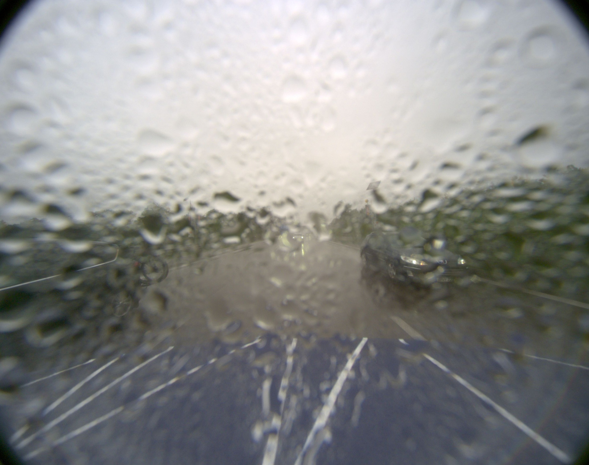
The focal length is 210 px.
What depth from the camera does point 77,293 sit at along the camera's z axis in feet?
10.1

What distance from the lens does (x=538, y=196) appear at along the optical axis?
2532cm

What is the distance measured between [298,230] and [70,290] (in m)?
7.02

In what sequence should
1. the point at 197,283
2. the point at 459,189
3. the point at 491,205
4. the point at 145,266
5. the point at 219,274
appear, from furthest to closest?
the point at 459,189
the point at 491,205
the point at 219,274
the point at 197,283
the point at 145,266

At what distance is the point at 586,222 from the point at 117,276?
10122 mm

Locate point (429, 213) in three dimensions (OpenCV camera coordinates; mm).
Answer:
(28648, -4616, 44337)

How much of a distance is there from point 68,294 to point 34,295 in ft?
1.21

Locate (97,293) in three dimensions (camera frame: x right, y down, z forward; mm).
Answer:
(-3269, 966, 3414)

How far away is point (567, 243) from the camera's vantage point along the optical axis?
5099 millimetres

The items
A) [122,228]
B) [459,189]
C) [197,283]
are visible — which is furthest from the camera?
[459,189]

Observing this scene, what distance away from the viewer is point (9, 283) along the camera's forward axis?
2685 mm

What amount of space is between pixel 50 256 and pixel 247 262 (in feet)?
30.2

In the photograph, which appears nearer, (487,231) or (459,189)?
(487,231)

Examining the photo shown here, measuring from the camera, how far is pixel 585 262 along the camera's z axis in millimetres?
4748

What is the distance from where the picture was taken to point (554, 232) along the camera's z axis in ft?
18.3

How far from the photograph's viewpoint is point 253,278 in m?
7.72

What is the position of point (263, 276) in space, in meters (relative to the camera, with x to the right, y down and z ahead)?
(-1.22, 1.59, 7.93)

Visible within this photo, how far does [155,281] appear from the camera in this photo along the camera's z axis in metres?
5.10

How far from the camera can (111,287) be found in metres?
3.67

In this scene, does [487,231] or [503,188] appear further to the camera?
[503,188]

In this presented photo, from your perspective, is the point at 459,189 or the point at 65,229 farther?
the point at 459,189

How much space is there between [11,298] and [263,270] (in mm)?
7220

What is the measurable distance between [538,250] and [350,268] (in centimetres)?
633
